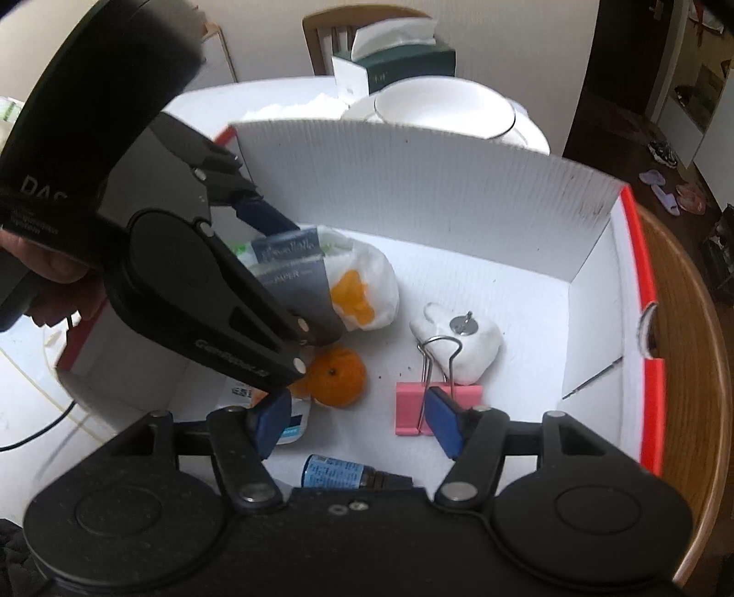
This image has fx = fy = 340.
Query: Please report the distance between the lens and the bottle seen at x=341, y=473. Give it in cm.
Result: roughly 16.2 centimeters
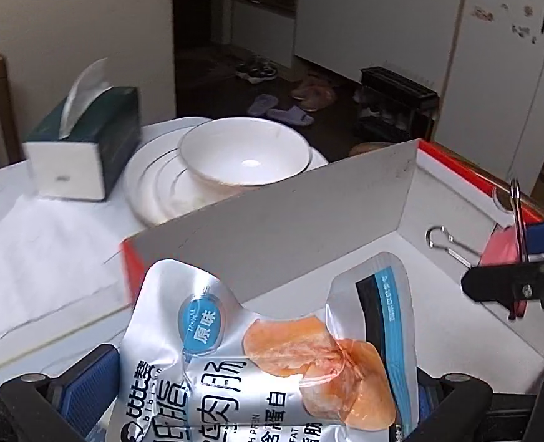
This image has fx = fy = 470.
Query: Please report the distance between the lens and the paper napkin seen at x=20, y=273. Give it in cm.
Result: roughly 37.7 centimeters
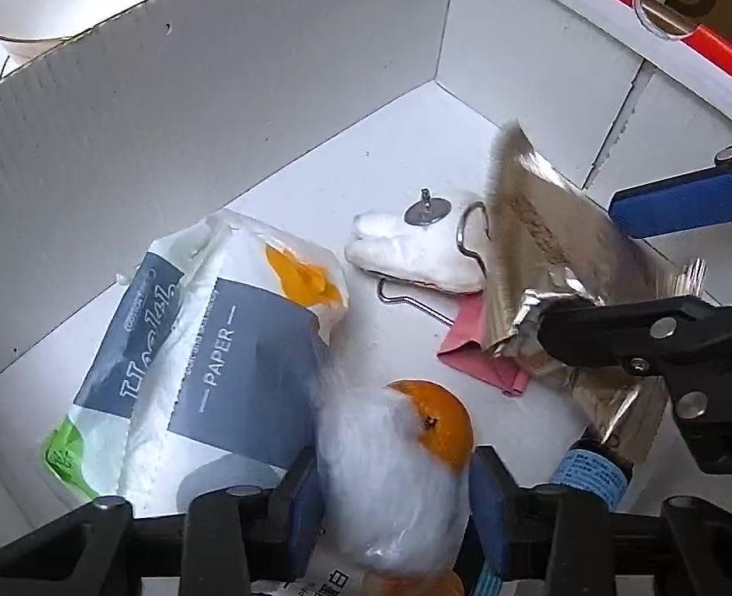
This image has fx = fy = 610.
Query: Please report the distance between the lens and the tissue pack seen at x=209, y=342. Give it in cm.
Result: roughly 15.2 centimeters
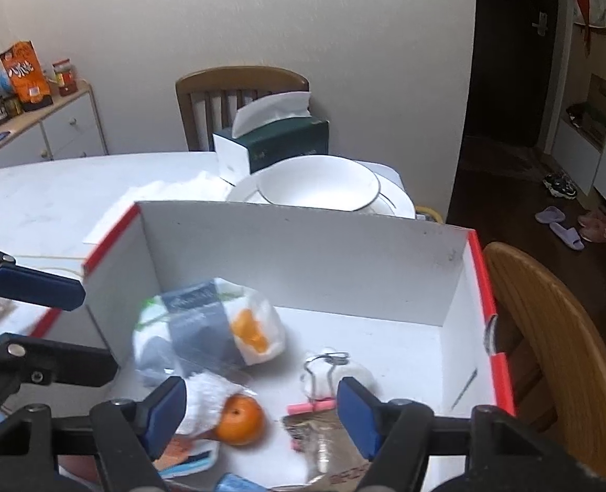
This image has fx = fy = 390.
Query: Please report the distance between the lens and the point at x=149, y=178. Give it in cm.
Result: roughly 58.0 centimeters
